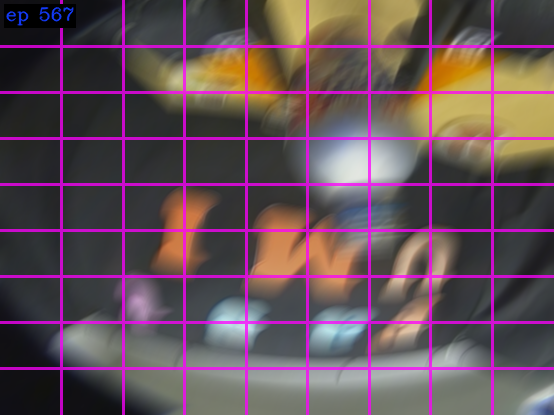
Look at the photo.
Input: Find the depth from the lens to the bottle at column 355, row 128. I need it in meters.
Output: roughly 0.094 m
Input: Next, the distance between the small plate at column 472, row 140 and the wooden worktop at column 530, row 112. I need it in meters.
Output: roughly 0.256 m
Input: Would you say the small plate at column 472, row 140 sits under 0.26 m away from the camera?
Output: no
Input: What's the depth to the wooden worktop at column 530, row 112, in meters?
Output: roughly 0.282 m
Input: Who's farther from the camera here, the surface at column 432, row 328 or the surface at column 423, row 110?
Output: the surface at column 432, row 328
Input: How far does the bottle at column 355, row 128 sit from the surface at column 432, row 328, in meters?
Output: roughly 1.209 m
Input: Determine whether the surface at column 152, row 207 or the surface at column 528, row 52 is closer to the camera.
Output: the surface at column 528, row 52
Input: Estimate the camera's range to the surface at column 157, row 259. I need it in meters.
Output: roughly 0.798 m
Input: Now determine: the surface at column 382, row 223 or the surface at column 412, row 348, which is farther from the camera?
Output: the surface at column 412, row 348
